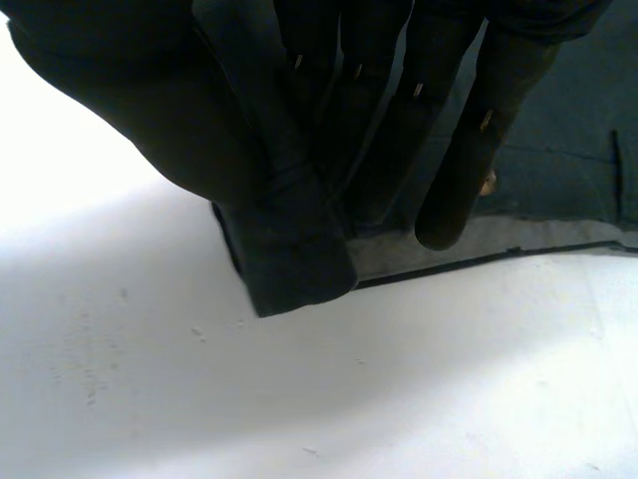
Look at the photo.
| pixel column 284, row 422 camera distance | 15 cm |
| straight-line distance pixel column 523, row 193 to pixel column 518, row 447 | 12 cm |
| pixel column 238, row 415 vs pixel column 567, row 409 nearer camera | pixel column 238, row 415 |
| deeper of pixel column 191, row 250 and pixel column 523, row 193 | pixel column 523, row 193 |
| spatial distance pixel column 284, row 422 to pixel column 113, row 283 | 8 cm |
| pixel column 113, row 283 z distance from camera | 14 cm |
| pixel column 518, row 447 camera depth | 18 cm |
